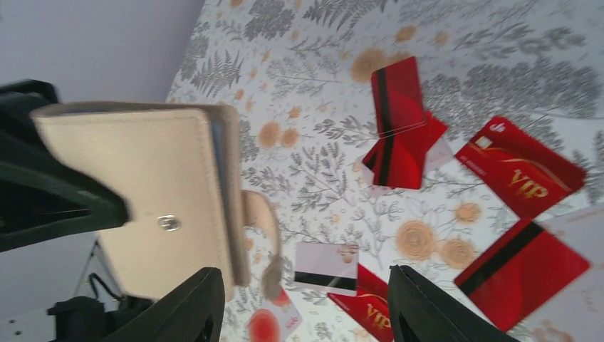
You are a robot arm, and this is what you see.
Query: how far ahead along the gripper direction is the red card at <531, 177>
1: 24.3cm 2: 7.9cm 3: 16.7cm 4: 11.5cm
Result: 3
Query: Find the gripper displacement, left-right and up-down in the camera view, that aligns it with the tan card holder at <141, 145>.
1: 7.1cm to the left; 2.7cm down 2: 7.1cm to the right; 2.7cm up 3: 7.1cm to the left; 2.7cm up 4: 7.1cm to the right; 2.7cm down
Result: 3
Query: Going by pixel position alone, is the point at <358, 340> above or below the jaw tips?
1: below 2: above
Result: 1
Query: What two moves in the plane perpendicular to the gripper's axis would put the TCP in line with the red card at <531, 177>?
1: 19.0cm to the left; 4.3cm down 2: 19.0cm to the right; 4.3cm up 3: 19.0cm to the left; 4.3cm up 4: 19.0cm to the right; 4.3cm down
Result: 4
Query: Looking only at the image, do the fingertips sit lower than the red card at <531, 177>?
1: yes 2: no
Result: 1
